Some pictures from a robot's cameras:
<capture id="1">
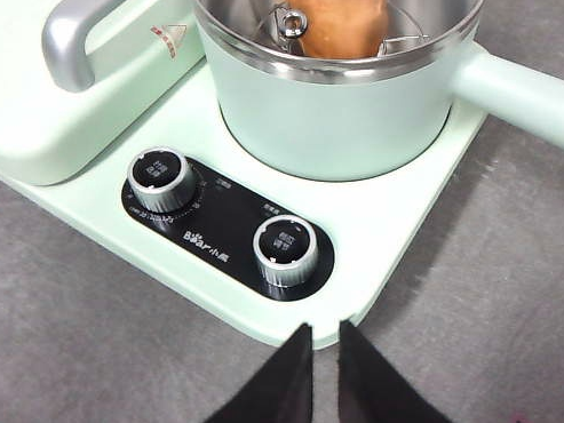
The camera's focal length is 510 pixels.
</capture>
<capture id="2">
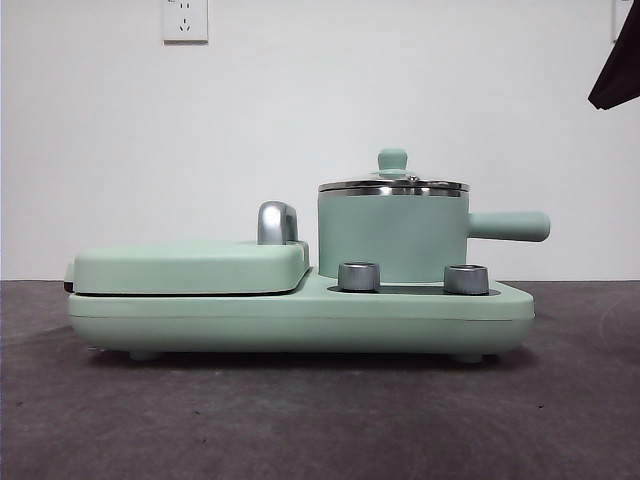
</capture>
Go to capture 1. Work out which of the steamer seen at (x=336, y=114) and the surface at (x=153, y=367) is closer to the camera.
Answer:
The steamer seen at (x=336, y=114).
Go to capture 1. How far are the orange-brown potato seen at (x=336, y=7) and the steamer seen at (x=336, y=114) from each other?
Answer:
~5.6 cm.
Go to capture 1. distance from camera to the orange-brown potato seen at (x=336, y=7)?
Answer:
~26.3 cm.
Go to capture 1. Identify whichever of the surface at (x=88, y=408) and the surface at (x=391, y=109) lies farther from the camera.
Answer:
The surface at (x=88, y=408).
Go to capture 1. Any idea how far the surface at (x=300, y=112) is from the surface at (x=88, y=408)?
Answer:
~20.6 cm.
